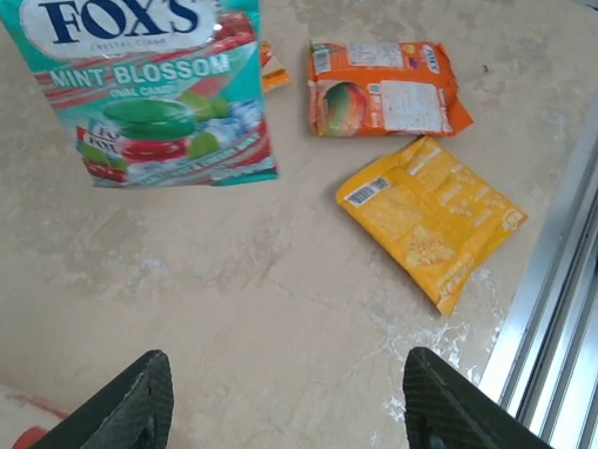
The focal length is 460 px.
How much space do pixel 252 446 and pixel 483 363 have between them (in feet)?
0.69

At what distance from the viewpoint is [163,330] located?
0.40 meters

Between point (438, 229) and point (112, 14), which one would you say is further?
point (438, 229)

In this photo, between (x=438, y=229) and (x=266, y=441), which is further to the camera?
(x=438, y=229)

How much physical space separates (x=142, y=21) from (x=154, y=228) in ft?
0.83

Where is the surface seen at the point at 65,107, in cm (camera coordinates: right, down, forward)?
(-13.3, -6.7, 25.3)

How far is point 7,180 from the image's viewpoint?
1.467 ft

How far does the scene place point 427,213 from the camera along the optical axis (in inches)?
17.42

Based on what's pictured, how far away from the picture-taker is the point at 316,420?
1.251 ft

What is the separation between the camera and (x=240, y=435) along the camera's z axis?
37.2 centimetres

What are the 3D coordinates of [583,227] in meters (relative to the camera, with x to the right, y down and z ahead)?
(0.287, 0.003, 0.470)

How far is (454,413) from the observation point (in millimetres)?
73

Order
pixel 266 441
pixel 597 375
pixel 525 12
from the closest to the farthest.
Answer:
pixel 266 441 < pixel 597 375 < pixel 525 12

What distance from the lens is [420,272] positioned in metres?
0.42

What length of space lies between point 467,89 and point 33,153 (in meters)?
0.48

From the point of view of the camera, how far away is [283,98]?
50.7 cm

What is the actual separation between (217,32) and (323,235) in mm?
254

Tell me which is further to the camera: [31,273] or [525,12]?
[525,12]

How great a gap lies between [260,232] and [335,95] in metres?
0.17

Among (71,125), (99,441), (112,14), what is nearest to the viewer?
(99,441)

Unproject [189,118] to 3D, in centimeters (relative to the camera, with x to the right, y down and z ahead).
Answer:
(-6.4, -6.2, 26.4)

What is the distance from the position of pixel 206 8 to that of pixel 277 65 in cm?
30.0

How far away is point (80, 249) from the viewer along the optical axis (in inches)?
16.70
